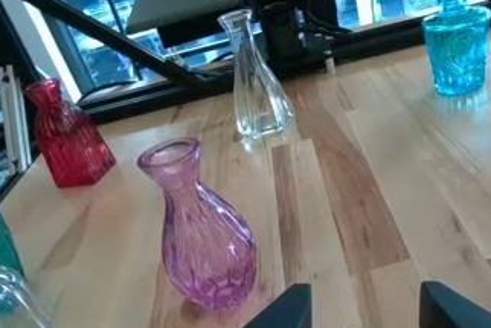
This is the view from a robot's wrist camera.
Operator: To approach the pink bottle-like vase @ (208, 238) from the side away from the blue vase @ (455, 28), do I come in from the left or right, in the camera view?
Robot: Left
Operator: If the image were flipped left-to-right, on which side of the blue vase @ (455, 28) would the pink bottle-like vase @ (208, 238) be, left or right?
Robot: Right
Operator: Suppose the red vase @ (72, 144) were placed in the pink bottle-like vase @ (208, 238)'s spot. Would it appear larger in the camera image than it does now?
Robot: Yes
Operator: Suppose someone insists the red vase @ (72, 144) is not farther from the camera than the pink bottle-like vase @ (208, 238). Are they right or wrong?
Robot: Wrong
